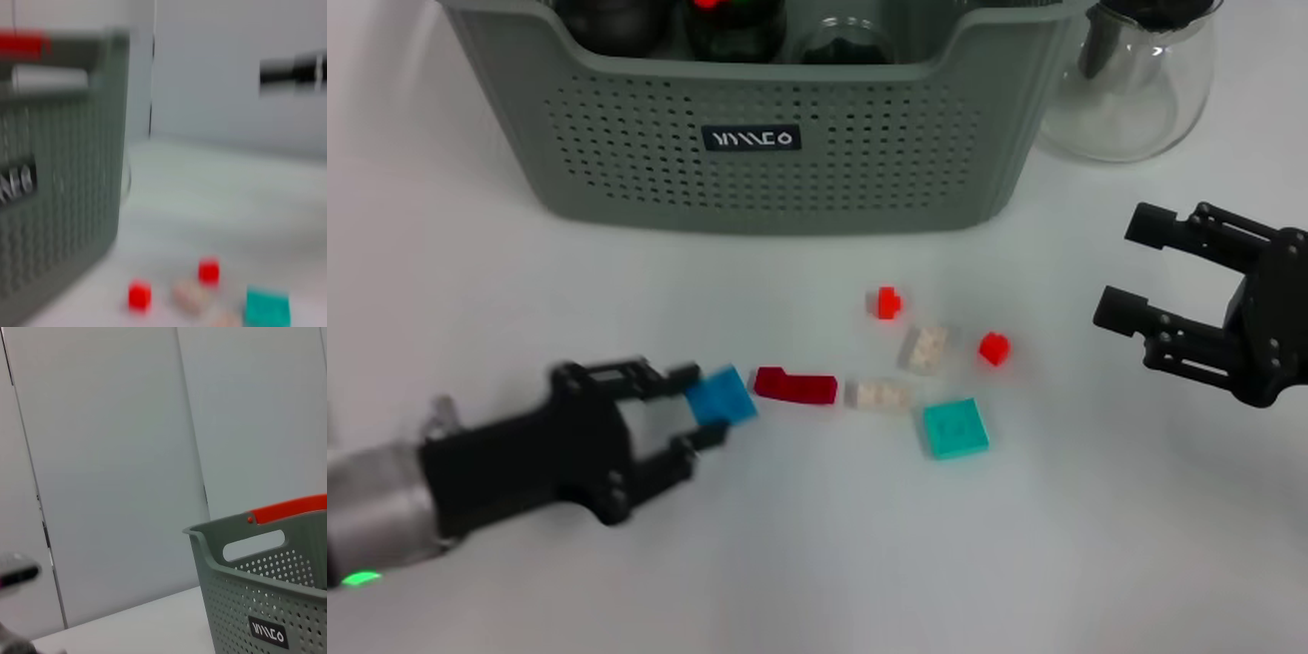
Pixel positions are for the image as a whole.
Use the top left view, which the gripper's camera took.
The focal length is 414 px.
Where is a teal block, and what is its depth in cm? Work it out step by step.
Location: (268, 308)
Endpoints: (245, 306), (289, 306)
Apparent size = 289 − 245 = 44 px
Actual size ≈ 3.2 cm
Distance = focal length × actual size / apparent size = 414 × 3.2 / 44 = 30.1 cm
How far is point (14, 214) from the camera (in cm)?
26.0
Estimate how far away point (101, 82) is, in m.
0.31
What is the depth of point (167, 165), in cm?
72.1
